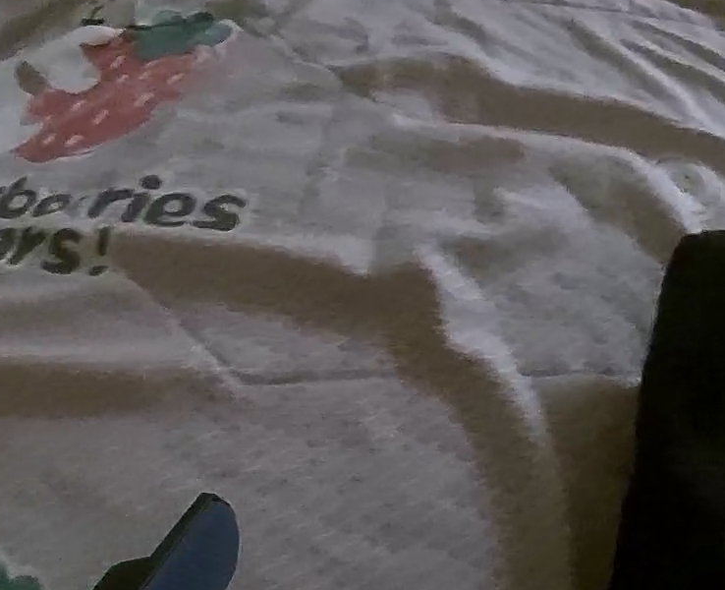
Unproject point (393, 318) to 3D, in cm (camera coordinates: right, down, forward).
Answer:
(0.9, 0.7, 17.6)

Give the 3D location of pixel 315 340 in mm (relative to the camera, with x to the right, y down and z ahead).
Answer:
(-13, 13, 174)

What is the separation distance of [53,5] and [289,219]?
22.1 centimetres

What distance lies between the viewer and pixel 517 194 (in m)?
0.206

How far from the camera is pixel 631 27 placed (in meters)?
0.292

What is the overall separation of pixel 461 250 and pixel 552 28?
6.72 inches

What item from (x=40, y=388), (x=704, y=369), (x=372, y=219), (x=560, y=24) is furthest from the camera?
(x=560, y=24)

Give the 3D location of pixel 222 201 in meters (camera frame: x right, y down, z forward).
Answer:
(-0.049, -0.032, 0.205)

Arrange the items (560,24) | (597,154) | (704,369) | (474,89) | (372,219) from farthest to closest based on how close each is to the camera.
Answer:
(560,24) > (474,89) > (597,154) > (372,219) > (704,369)

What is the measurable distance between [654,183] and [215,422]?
18.1 centimetres

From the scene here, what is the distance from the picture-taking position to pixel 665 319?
0.508 ft

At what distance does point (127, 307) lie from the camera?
178 mm

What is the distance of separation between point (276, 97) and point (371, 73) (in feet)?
0.138

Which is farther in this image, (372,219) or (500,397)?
(372,219)

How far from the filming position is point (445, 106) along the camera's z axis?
0.235 meters

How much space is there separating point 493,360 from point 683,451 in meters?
0.059

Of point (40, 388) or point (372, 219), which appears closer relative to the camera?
point (40, 388)

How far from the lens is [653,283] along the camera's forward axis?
0.191 meters

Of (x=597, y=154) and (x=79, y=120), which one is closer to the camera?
(x=597, y=154)

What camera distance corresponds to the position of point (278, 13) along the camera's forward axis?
0.283 m

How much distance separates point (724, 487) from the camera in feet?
0.414

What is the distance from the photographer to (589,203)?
8.15 inches

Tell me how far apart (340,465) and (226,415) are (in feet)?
0.112
